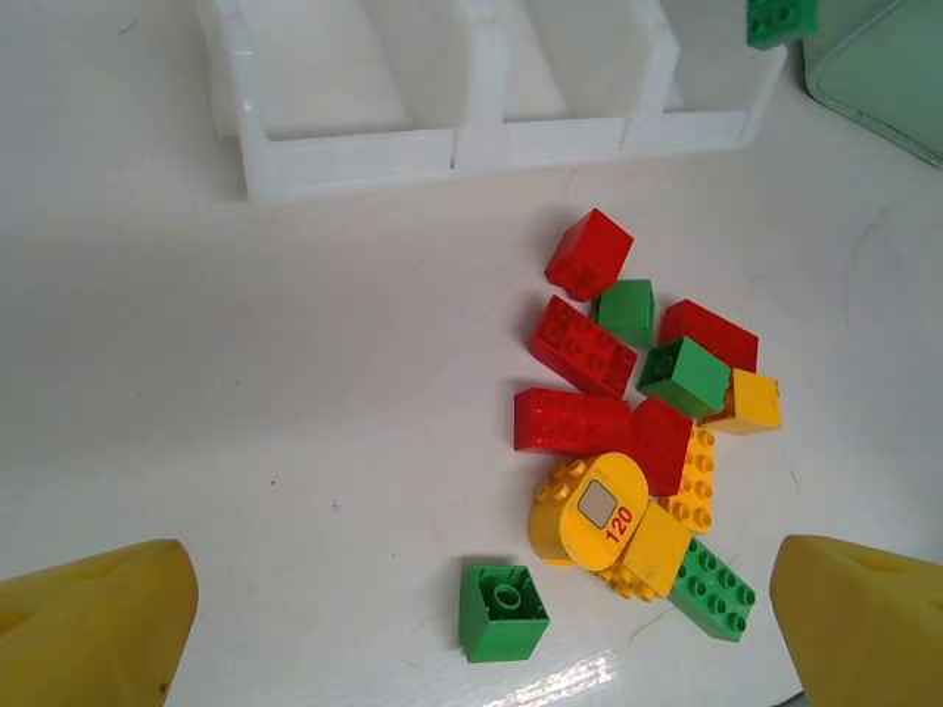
To reach the square green brick near 503,614, which vertical direction in the picture must the red plastic brick near 587,261 travel? Down
Quick check: is the square green brick near 503,614 more than 2.5 cm wide? Yes
